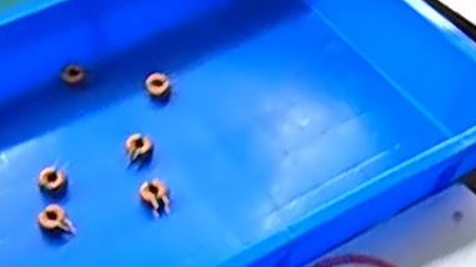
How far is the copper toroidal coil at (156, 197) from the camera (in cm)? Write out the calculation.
Endpoints: (154, 178), (154, 216)
Actual size ~ 2.9 cm
Size in the image = 216 - 178 = 38 px
Focal length ~ 820 px
Distance = focal length * actual size / size in the image = 820 * 2.9 / 38 = 62.6 cm
